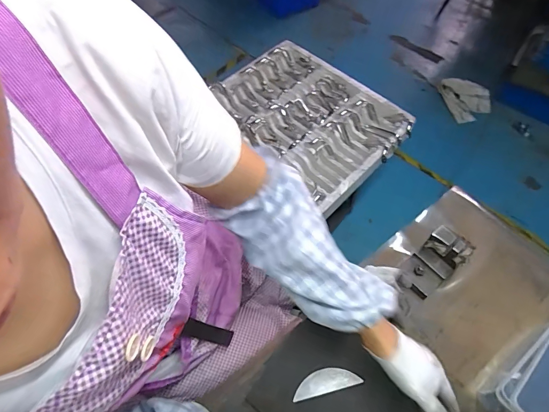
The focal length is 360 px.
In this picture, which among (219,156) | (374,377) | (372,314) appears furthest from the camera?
(374,377)

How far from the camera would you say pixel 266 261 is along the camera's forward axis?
45.1 cm

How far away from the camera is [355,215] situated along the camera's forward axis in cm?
167.6

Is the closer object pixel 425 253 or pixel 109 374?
pixel 109 374

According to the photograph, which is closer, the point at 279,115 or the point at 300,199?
the point at 300,199

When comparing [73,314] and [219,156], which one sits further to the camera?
[219,156]

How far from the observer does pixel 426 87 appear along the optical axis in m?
2.127

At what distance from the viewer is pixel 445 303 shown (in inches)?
23.45

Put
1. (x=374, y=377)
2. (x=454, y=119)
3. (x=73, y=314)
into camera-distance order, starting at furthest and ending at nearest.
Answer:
(x=454, y=119), (x=374, y=377), (x=73, y=314)

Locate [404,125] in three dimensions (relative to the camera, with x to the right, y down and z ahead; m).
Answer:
(0.404, -0.251, 1.120)

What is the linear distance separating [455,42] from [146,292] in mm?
2751

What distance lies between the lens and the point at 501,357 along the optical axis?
564 millimetres

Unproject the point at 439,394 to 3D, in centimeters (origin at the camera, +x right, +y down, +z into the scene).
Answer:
(19.6, 22.4, 42.9)

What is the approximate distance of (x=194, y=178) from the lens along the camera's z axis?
0.346 metres

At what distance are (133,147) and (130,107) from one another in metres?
0.027

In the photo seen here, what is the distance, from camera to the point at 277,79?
4.031 ft

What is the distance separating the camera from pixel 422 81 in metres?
2.131

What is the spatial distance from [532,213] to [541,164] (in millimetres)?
335

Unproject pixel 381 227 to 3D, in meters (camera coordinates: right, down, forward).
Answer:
(0.485, 0.098, 1.635)

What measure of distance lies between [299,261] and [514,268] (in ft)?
1.453

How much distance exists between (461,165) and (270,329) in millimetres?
1660

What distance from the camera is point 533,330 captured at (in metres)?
0.590

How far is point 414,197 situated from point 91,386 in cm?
164.5
